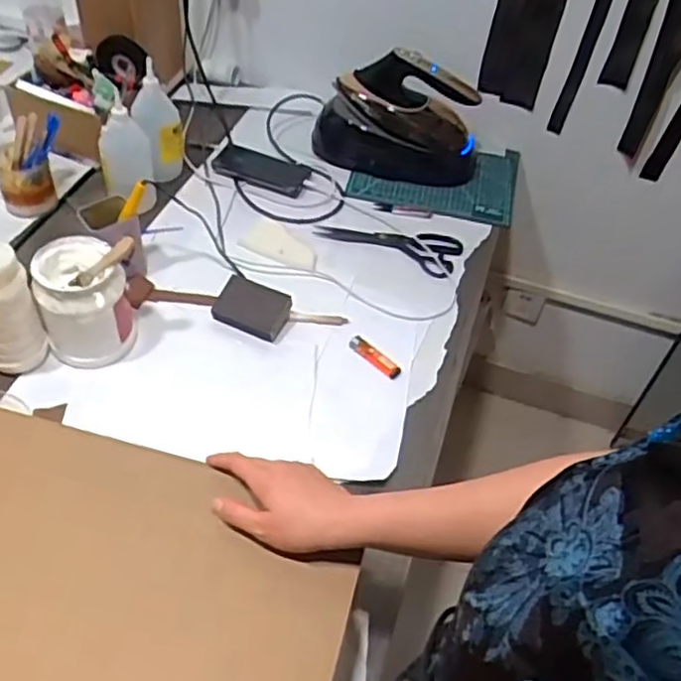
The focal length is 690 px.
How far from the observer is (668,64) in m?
1.232

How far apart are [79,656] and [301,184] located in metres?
0.898

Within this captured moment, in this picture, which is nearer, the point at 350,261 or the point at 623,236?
the point at 350,261

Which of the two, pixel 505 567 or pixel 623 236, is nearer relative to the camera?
pixel 505 567

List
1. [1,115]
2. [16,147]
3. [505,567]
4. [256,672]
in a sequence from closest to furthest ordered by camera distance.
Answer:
[505,567] < [256,672] < [16,147] < [1,115]

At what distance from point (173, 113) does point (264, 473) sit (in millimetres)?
739

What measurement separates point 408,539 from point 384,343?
47.1 centimetres

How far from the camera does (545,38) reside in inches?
49.63

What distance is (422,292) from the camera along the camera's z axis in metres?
1.100

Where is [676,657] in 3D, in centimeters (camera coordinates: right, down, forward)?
(10.1, 9.5, 20.7)

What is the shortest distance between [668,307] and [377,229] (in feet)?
2.603

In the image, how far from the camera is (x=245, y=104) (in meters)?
1.432

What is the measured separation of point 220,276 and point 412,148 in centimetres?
45.8

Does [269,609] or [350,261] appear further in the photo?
[350,261]

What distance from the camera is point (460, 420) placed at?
75.30 inches

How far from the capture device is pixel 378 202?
50.09 inches

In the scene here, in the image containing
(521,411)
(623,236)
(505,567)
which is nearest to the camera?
(505,567)

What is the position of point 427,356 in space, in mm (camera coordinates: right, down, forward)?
(127, 24, 1013)

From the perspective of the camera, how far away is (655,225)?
144.1 cm

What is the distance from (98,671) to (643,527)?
470mm

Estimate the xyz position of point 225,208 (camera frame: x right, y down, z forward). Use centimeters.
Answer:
(-20.2, -23.2, 122.1)

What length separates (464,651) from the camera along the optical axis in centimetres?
31.3

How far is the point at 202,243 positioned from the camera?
110.6 cm
